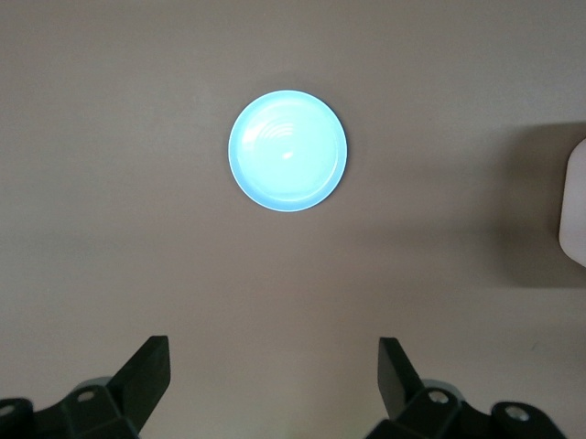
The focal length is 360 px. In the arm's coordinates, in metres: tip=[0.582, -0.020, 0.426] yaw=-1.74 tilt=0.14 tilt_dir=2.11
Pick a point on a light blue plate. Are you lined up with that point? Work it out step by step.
Light blue plate: at (287, 150)
Going straight down, the gripper lands at: (316, 214)
Error right in the picture: about -0.044 m
Error up in the picture: about 0.105 m
Picture right, in the arm's axes = (cos(yaw), sin(yaw)) = (cos(-1.74), sin(-1.74)) = (-0.168, -0.986)
Picture up, in the arm's axes = (-sin(yaw), cos(yaw)) = (0.986, -0.168)
Move = error right * picture right + error up * picture up = -0.044 * (-0.168, -0.986) + 0.105 * (0.986, -0.168) = (0.111, 0.026) m
Target = tip + move = (0.582, -0.020) + (0.111, 0.026) = (0.693, 0.006) m
Distance to move = sqrt(0.111^2 + 0.026^2) = 0.114 m
Lined up (within 0.02 m)? 0.114 >= 0.02, so no
